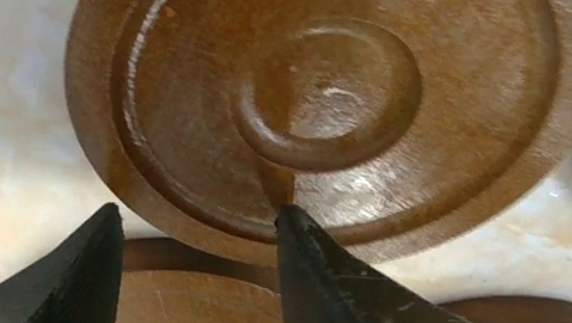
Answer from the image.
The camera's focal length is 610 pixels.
> Can you measure the surface at (422, 93) to the surface at (130, 309)?
[A] 10.7 centimeters
[B] 18.1 centimeters
[A]
> Can you measure the surface at (270, 165) to the surface at (479, 51)?
[A] 5.1 centimeters
[B] 9.3 centimeters
[C] 2.8 centimeters
[A]
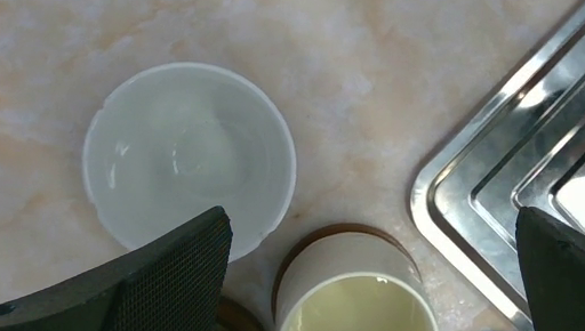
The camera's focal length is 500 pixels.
> Can you measure the surface at (581, 39) to the surface at (30, 186)?
[A] 61.5 centimeters
[B] 41.2 centimeters
[C] 27.6 centimeters
[D] 91.9 centimeters
[B]
> Can you measure the surface at (239, 309) to the surface at (475, 283)?
[A] 31.5 centimeters
[B] 17.5 centimeters
[B]
